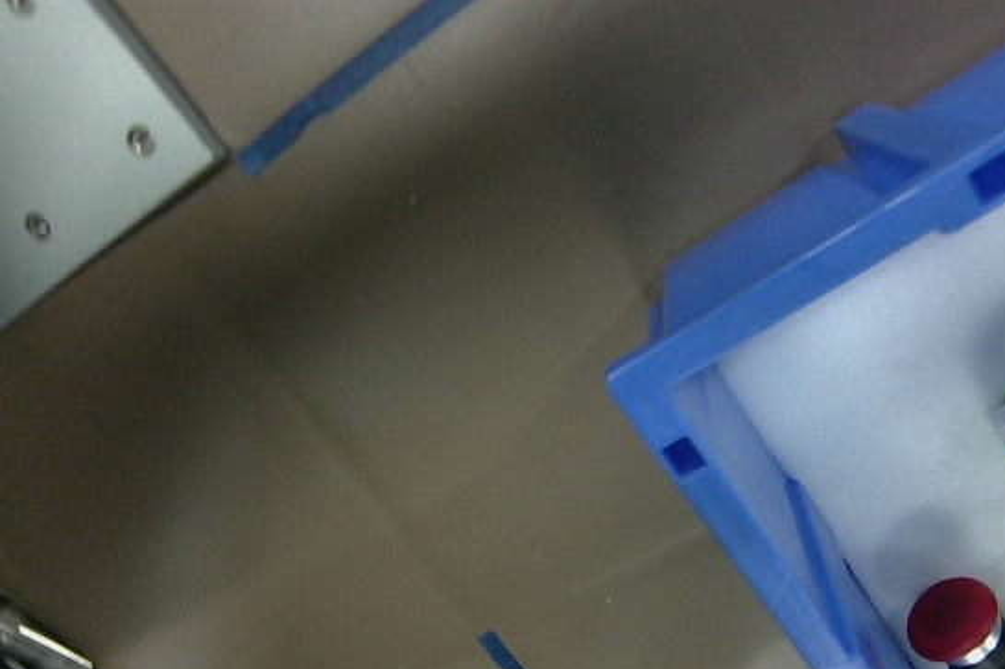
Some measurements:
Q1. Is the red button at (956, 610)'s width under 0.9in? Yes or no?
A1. no

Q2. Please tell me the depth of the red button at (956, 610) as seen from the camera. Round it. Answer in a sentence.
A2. The red button at (956, 610) sits 35cm from the camera.

